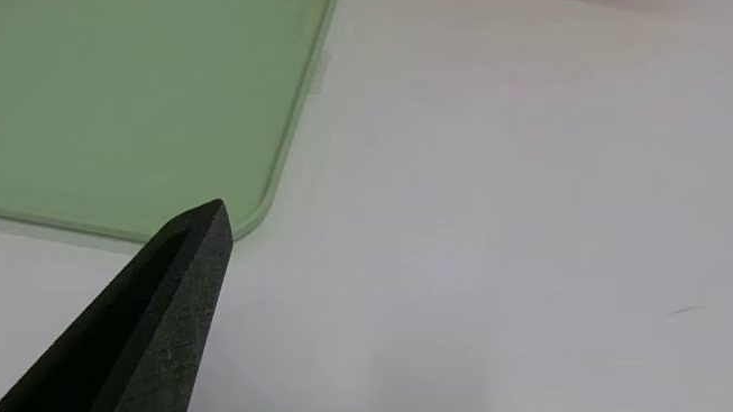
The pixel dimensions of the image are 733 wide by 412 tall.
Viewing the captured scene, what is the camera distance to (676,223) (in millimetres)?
346

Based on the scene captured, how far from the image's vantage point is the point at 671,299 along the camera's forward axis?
0.323m

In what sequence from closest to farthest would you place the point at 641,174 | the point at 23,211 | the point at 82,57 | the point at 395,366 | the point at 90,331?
1. the point at 90,331
2. the point at 395,366
3. the point at 23,211
4. the point at 641,174
5. the point at 82,57

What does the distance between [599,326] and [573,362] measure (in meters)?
0.023

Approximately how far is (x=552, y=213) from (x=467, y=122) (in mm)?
67

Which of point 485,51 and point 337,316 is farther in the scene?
point 485,51

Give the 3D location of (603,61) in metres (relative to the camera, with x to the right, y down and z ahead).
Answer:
(0.135, -0.082, 0.407)

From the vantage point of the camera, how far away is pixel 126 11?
0.407 metres

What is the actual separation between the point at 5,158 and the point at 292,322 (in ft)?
0.510

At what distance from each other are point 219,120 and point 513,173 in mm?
147

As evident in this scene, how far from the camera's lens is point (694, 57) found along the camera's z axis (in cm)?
41.2

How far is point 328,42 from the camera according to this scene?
0.404 metres

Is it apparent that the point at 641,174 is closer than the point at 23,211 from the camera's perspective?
No

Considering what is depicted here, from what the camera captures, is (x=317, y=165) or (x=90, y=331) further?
(x=317, y=165)

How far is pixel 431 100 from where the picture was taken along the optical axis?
1.262ft

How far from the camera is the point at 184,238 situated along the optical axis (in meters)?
0.110

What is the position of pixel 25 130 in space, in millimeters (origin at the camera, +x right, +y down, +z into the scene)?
(-158, -34, 360)

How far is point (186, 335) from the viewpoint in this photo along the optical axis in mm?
102

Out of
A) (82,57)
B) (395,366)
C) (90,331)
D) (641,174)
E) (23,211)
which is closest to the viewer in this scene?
(90,331)

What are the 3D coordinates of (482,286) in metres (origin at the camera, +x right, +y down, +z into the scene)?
(0.053, 0.037, 0.323)

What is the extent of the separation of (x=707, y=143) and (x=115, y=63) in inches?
12.24

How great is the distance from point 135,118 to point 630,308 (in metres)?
0.251

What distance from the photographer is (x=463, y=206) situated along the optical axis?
1.140 ft
